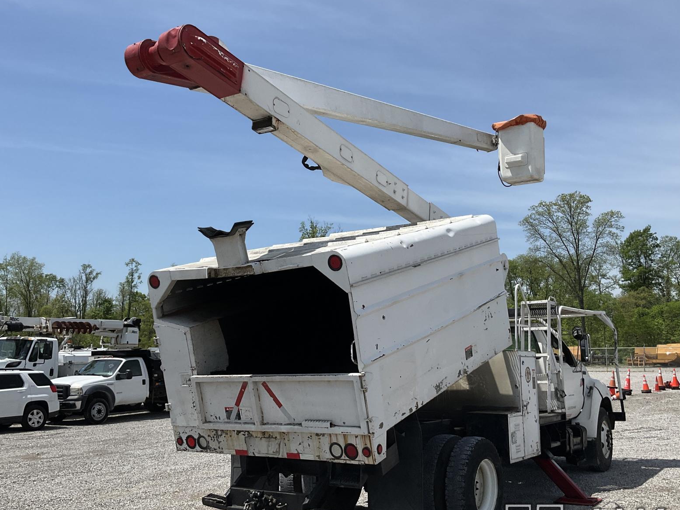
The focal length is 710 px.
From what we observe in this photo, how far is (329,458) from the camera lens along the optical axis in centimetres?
586

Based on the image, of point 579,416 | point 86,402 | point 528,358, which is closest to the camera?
point 528,358

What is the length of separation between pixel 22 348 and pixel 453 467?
1963 cm

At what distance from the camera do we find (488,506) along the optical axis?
22.5ft

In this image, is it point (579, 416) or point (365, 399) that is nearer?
point (365, 399)

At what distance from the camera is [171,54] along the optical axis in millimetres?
5897

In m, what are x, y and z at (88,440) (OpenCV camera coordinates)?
(-5.59, 4.13, 15.92)

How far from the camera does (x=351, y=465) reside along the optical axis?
6.20 meters

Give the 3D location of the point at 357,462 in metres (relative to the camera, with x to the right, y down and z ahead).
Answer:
(0.14, 1.66, 5.66)

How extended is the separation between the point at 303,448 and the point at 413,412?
1009mm

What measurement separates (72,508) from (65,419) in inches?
552

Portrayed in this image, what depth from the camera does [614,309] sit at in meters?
59.4

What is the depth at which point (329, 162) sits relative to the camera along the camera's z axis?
24.6ft

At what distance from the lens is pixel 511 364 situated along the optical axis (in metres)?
7.74

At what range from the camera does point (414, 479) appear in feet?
20.9

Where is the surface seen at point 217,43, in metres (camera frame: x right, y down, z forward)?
(-1.06, -1.82, 6.23)

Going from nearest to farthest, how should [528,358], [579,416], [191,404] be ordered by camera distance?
[191,404] → [528,358] → [579,416]

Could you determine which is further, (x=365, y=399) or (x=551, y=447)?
(x=551, y=447)

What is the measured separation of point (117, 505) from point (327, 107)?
547cm

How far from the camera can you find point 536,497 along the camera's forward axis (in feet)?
28.2

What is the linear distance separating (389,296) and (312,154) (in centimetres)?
207

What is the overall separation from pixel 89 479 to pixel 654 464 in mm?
8545
